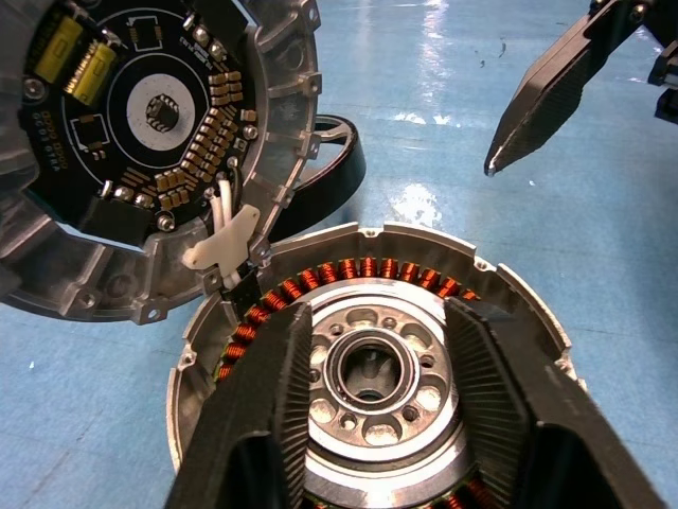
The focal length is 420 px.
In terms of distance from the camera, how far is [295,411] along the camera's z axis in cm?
6.9

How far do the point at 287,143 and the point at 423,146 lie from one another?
125 mm

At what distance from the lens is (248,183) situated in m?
0.109

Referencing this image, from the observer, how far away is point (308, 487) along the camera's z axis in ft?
0.269

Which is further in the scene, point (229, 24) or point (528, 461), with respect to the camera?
point (229, 24)

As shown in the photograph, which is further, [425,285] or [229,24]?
[425,285]

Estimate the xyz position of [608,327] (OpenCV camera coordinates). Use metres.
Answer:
(0.091, 0.022, 0.140)

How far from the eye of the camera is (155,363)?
0.140 m

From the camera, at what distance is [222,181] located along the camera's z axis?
0.104 m

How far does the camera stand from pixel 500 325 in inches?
2.99

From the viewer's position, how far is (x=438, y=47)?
0.302 m

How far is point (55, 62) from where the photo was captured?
2.90 inches

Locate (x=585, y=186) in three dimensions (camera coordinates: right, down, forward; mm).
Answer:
(114, -34, 191)

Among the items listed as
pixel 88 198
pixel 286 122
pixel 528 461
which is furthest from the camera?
pixel 286 122

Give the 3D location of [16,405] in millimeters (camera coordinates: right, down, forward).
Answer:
(-102, 46, 132)

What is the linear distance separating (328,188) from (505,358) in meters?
0.092

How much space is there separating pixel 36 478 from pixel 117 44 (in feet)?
0.385

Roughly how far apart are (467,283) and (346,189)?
56 millimetres

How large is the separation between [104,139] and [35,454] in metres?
0.098

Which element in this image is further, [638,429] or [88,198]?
[638,429]

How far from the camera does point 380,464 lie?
0.084 m

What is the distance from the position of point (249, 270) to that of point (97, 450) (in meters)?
0.070

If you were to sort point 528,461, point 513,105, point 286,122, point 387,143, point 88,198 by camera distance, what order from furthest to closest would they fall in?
1. point 387,143
2. point 513,105
3. point 286,122
4. point 88,198
5. point 528,461
